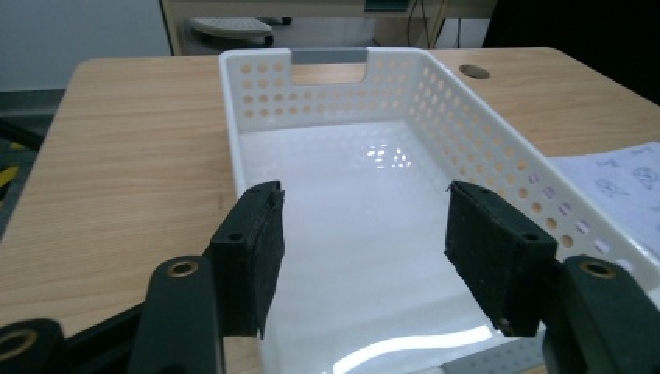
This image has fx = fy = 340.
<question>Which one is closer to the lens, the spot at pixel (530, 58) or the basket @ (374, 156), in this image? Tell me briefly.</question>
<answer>Looks like the basket @ (374, 156).</answer>
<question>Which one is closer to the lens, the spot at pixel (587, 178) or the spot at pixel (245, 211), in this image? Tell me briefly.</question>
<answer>Looks like the spot at pixel (245, 211).</answer>
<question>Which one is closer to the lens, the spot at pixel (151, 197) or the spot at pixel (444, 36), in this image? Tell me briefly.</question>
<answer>Looks like the spot at pixel (151, 197).</answer>
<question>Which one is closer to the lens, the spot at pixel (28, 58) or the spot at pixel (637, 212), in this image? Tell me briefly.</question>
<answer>Looks like the spot at pixel (637, 212).</answer>
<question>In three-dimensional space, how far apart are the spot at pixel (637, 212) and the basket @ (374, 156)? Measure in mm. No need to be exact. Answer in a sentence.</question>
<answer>I'd say 234 mm.</answer>
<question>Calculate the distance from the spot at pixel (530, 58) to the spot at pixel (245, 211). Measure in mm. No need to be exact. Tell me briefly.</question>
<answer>Estimated: 680 mm.</answer>
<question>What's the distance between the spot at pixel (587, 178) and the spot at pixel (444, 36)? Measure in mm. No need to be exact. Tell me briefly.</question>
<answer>About 1697 mm.</answer>
